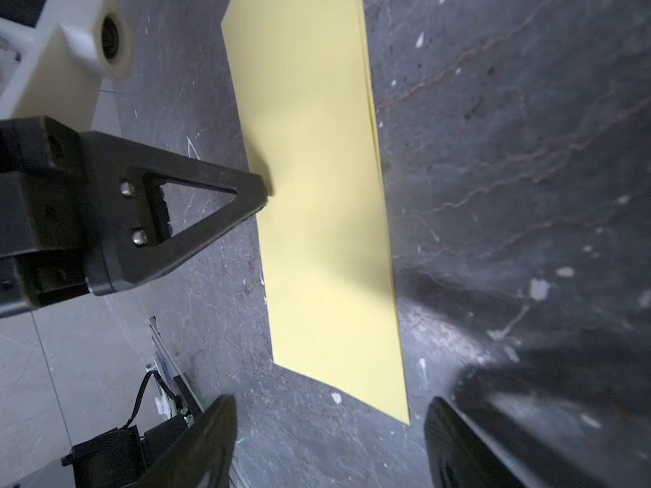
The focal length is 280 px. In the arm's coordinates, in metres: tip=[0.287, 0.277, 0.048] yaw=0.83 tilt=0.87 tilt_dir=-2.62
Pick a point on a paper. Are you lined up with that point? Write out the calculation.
Paper: at (324, 225)
Where the gripper would land if lowered vertically: (391, 363)
Gap right in the picture ≈ -0.040 m
Gap up in the picture ≈ 0.051 m
Picture right, in the arm's axes = (cos(yaw), sin(yaw)) = (cos(0.83), sin(0.83)) = (0.675, 0.738)
Picture up, in the arm's axes = (-sin(yaw), cos(yaw)) = (-0.738, 0.675)
Move = gap right · picture right + gap up · picture up = -0.040 · (0.675, 0.738) + 0.051 · (-0.738, 0.675) = (-0.065, 0.005) m
New position = tip + move = (0.287, 0.277) + (-0.065, 0.005) = (0.222, 0.282) m
Distance to move = √((-0.065)² + 0.005²) = 0.065 m
Lined up (within 0.02 m)? 0.065 ≥ 0.02, so no
